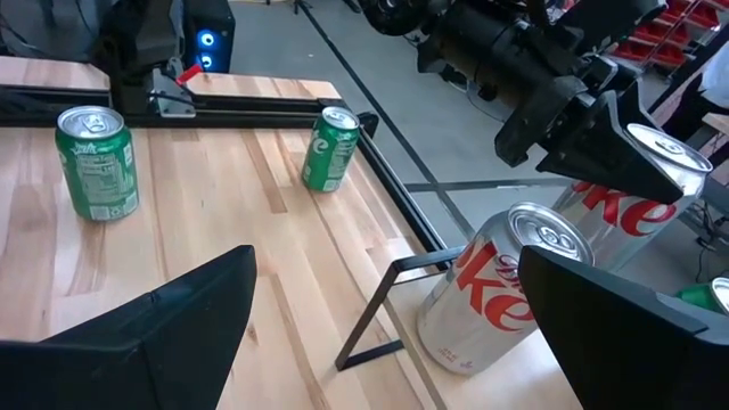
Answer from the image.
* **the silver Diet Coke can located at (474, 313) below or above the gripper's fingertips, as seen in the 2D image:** Below.
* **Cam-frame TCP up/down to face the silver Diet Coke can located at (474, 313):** Down.
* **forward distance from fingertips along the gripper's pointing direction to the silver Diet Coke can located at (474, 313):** 90 millimeters.
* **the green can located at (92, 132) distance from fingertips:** 375 millimeters.
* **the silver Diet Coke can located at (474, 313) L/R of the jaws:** Right.
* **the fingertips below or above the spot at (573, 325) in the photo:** Above.
